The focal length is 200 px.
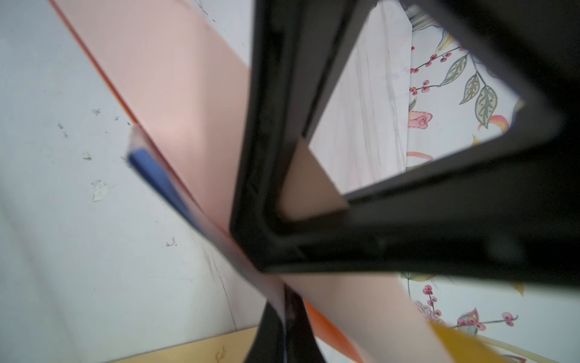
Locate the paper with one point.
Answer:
(156, 176)

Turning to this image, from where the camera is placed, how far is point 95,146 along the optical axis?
0.141m

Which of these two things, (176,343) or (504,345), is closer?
(176,343)

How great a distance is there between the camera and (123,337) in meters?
0.148

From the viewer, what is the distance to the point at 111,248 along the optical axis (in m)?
0.145

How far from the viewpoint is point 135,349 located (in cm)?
15.2

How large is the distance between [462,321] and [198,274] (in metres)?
0.508

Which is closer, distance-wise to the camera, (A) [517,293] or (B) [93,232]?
(B) [93,232]

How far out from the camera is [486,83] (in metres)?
0.442

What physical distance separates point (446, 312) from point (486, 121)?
0.379 metres

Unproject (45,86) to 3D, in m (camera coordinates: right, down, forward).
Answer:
(-0.151, -0.052, 0.128)

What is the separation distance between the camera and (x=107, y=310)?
14.3cm

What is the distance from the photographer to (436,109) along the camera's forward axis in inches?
19.83

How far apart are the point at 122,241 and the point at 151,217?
2.3 cm

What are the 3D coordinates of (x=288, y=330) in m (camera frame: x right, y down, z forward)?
(0.002, 0.048, 0.067)

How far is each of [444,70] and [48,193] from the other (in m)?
0.721

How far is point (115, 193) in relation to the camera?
148 millimetres

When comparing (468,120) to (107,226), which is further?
(468,120)
